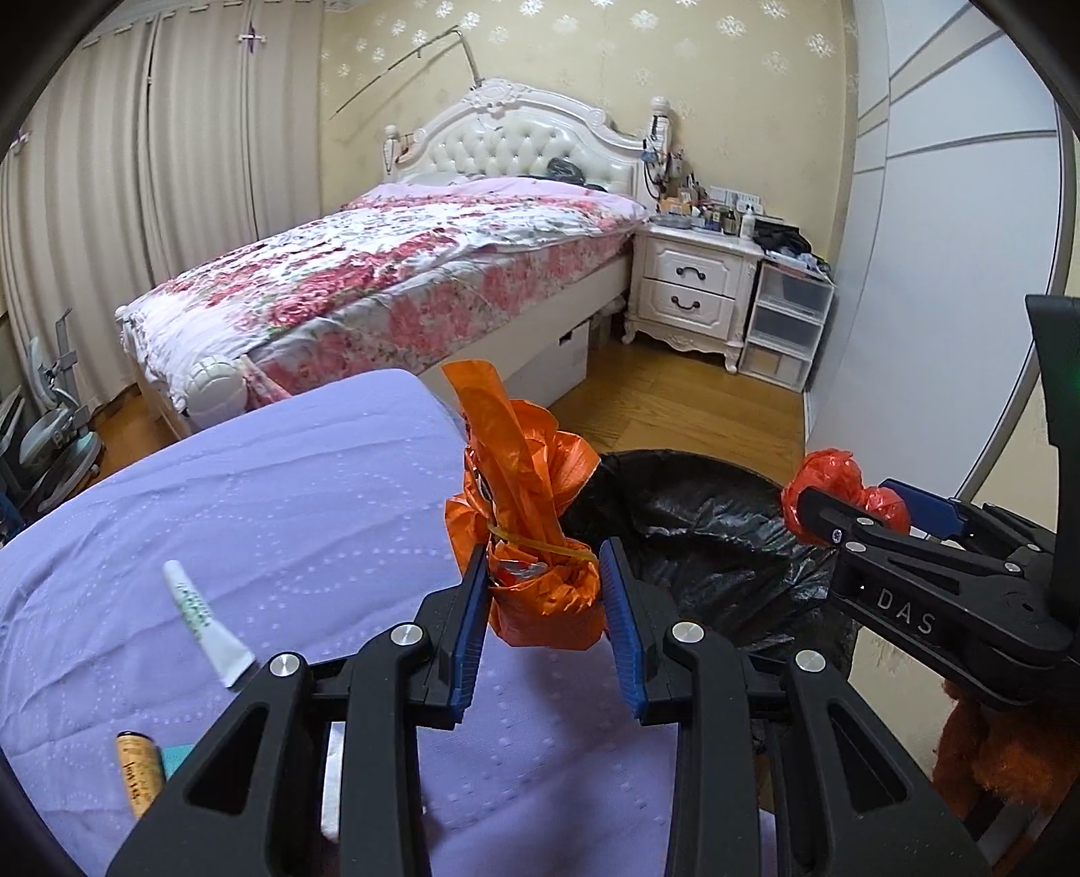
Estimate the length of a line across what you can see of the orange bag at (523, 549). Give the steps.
Actual size ≈ 7.7 cm
Edge pixels: (519, 400), (527, 645)
Apparent size = √((527 − 519)² + (645 − 400)²) = 245 px
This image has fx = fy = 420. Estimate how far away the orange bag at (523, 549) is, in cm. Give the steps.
Distance = focal length × actual size ÷ apparent size = 420 × 7.7 ÷ 245 = 13.2 cm
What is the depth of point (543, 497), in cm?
11.6
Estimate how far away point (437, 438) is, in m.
0.27
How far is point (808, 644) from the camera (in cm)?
26.4
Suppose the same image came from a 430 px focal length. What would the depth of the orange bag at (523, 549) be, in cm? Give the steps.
Distance = focal length × actual size ÷ apparent size = 430 × 7.7 ÷ 245 = 13.5 cm
